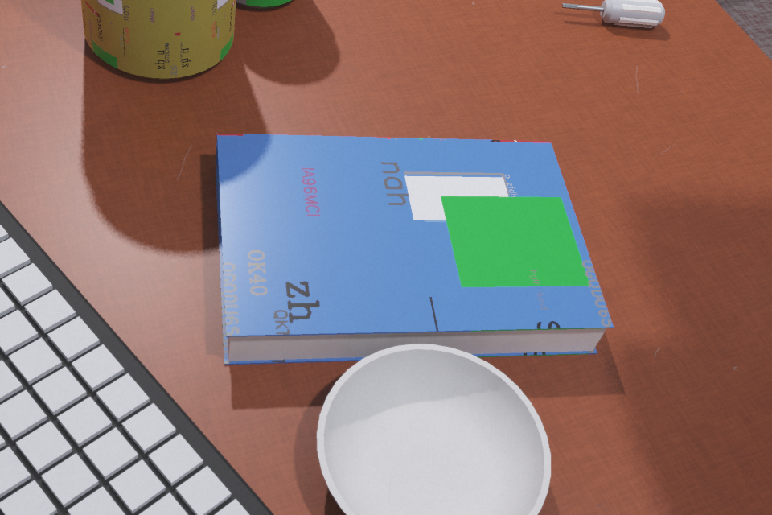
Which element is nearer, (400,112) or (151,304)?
(151,304)

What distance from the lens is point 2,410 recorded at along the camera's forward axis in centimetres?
40.0

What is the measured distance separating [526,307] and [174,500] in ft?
0.628

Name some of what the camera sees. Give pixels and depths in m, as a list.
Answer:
- bowl (432,437): 0.442 m

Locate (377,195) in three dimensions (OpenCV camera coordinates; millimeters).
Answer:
(-4, -33, 502)

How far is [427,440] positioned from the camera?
441 mm

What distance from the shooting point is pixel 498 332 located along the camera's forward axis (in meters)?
0.466

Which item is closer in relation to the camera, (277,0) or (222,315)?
(222,315)

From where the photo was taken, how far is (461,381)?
1.487 feet

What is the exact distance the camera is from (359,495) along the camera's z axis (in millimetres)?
414

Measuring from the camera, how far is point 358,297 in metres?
0.459

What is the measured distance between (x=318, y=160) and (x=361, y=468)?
0.171m

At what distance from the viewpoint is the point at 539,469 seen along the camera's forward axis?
0.422 meters

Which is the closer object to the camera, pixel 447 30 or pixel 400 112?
pixel 400 112

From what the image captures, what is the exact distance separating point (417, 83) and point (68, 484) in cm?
33.0

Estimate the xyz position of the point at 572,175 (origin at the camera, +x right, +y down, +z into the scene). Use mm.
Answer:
(112, -49, 573)

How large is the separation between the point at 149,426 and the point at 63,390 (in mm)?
41

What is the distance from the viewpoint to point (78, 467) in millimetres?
390
